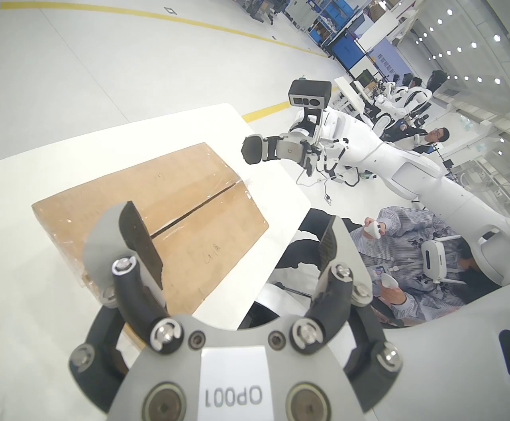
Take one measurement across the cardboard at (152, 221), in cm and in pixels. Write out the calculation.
Real size ≈ 23.7 cm
Edge pixels: (122, 170), (200, 302)
Apparent size = √((200 - 122)² + (302 - 170)²) = 153 px
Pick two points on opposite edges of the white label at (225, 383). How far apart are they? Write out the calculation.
Real size ≈ 1.9 cm
Edge pixels: (199, 383), (269, 383)
Apparent size = 269 - 199 = 70 px
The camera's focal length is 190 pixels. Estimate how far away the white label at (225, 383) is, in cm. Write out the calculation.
Depth = focal length × real size / apparent size = 190 × 1.9 / 70 = 5.2 cm
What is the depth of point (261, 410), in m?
0.045
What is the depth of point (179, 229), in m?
0.304
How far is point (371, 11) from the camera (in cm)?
512.3
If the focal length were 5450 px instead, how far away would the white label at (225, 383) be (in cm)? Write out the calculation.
Depth = focal length × real size / apparent size = 5450 × 1.9 / 70 = 147.9 cm
